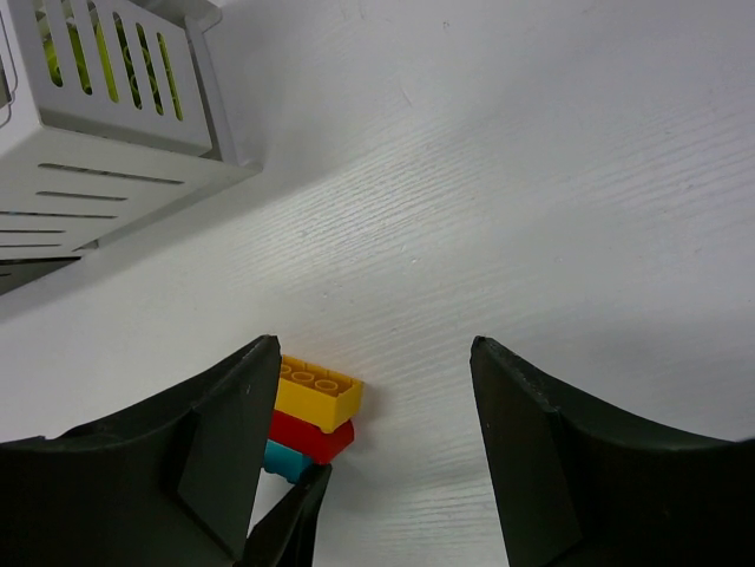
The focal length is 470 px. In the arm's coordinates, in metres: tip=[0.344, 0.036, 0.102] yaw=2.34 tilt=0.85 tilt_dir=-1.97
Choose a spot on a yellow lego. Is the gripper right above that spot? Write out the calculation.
Yellow lego: pixel (315, 395)
Going straight down, the gripper lands at: (458, 304)
Offset right in the image ≈ -0.068 m
Offset up in the image ≈ -0.048 m
Image right, in the arm's axes = (cos(yaw), sin(yaw)) = (cos(2.34), sin(2.34)) = (-0.696, 0.718)
Image up, in the arm's axes = (-sin(yaw), cos(yaw)) = (-0.718, -0.696)
Move = offset right × image right + offset up × image up = -0.068 × (-0.696, 0.718) + (-0.048) × (-0.718, -0.696) = (0.082, -0.015) m
Goal = tip + move = (0.344, 0.036) + (0.082, -0.015) = (0.426, 0.021) m
Distance to move = √(0.082² + (-0.015)²) = 0.083 m
Lined up (within 0.02 m)? 0.083 ≥ 0.02, so no
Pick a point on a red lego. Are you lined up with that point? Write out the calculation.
Red lego: pixel (289, 431)
Going straight down, the gripper lands at: (458, 304)
Offset right in the image ≈ -0.084 m
Offset up in the image ≈ -0.071 m
Image right, in the arm's axes = (cos(yaw), sin(yaw)) = (cos(2.34), sin(2.34)) = (-0.696, 0.718)
Image up, in the arm's axes = (-sin(yaw), cos(yaw)) = (-0.718, -0.696)
Move = offset right × image right + offset up × image up = -0.084 × (-0.696, 0.718) + (-0.071) × (-0.718, -0.696) = (0.109, -0.011) m
Goal = tip + move = (0.344, 0.036) + (0.109, -0.011) = (0.453, 0.025) m
Distance to move = √(0.109² + (-0.011)²) = 0.110 m
Lined up (within 0.02 m)? 0.110 ≥ 0.02, so no
